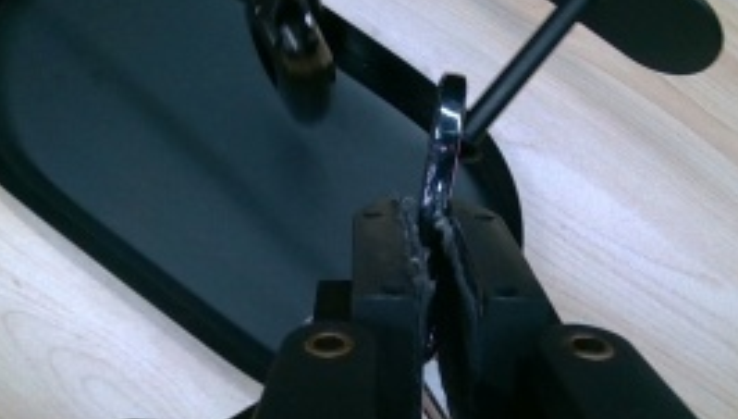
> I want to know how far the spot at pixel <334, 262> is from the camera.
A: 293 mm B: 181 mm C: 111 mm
A
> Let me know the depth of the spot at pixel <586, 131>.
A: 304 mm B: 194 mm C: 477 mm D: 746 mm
A
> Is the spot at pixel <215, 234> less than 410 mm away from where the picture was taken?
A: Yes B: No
A
